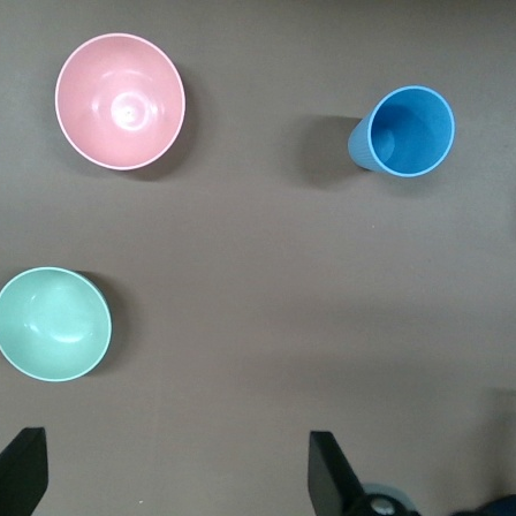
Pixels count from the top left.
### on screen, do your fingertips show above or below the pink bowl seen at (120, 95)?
below

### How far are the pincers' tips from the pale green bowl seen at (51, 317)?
approx. 43.1 centimeters

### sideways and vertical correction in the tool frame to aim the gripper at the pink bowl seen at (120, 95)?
8.8 centimeters left and 22.6 centimeters up

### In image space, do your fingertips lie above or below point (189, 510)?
above

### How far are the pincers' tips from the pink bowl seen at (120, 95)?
approx. 43.9 centimeters

